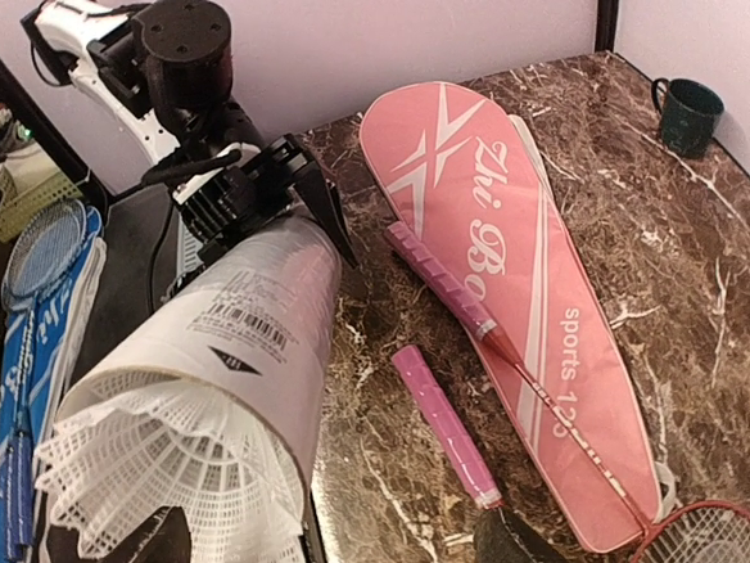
Compared with the feather shuttlecock at (x=176, y=476), the racket bag at (x=523, y=257) sits to the right in the photo.
Compared with the racket bag at (x=523, y=257), the feather shuttlecock at (x=176, y=476) is, in distance from the camera, closer.
The way the feather shuttlecock at (x=176, y=476) must go, vertically in the frame, to land at the racket bag at (x=523, y=257) is up.
